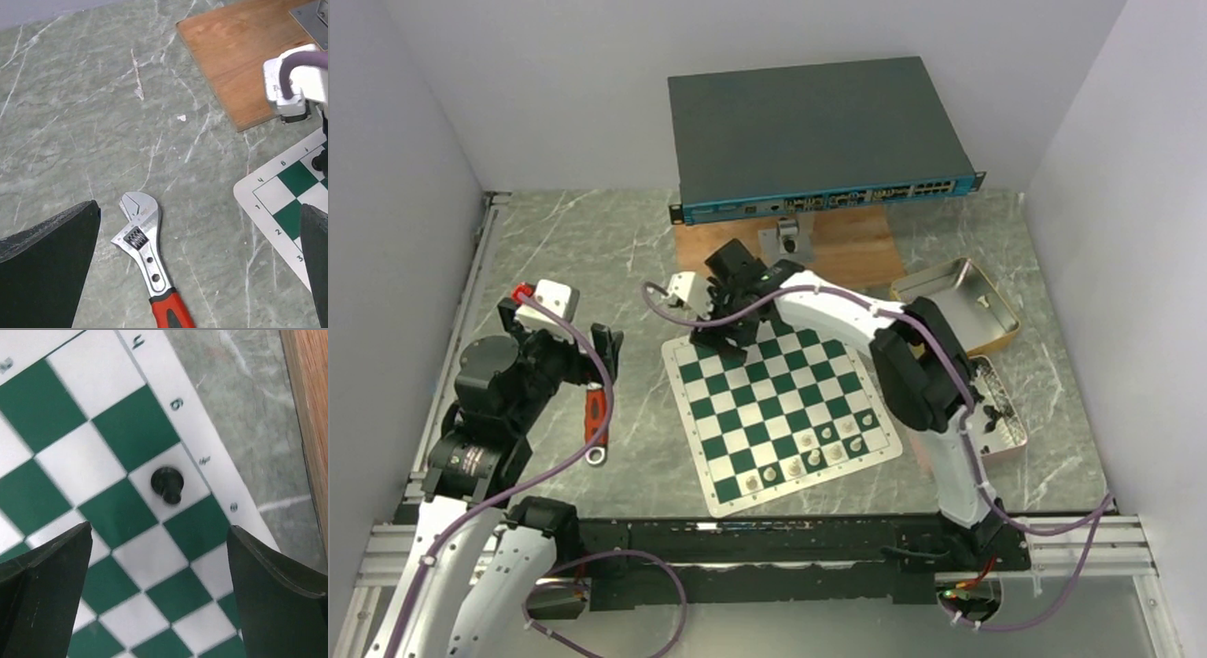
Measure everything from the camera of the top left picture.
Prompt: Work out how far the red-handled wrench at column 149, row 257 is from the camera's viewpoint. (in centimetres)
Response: Roughly 38.4 cm.

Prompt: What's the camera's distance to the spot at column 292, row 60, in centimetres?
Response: Roughly 23.7 cm.

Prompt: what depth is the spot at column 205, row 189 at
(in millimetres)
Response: Roughly 421 mm.

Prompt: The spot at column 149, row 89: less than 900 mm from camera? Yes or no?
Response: Yes.

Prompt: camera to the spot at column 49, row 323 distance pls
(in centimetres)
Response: Roughly 11.0 cm.

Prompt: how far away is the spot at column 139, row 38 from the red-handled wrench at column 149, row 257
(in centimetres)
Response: Roughly 34.8 cm.

